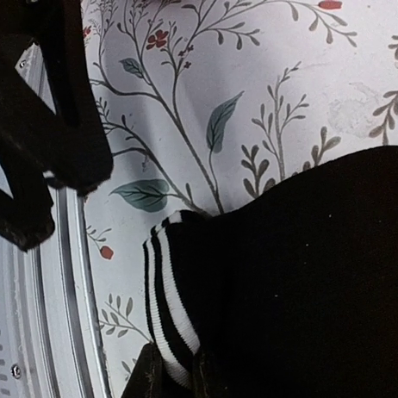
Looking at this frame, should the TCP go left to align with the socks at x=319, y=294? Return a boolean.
false
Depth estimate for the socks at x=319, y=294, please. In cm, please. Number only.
8.0
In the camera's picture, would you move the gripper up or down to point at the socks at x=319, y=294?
up
